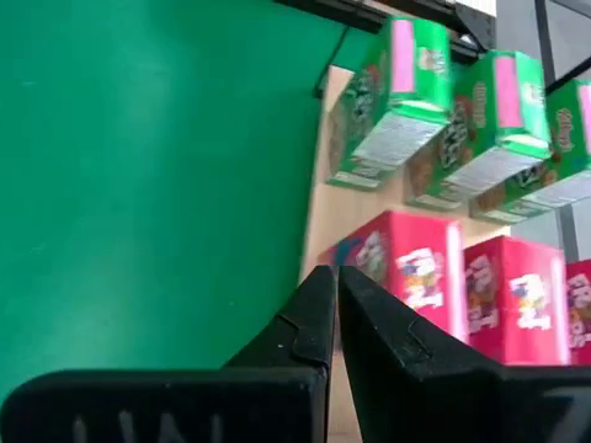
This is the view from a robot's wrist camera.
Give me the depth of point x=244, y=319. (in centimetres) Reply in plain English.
The camera is separated from point x=244, y=319 by 33 centimetres.
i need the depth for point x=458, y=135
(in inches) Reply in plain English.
Point x=458, y=135 is at a depth of 11 inches.
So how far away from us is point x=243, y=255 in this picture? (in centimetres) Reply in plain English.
Point x=243, y=255 appears at a camera distance of 34 centimetres.
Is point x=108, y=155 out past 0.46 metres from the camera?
No
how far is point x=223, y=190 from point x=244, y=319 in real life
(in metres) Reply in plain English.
The real-world distance between point x=244, y=319 and point x=223, y=190 is approximately 0.11 metres.
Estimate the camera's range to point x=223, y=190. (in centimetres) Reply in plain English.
Point x=223, y=190 sits 35 centimetres from the camera.
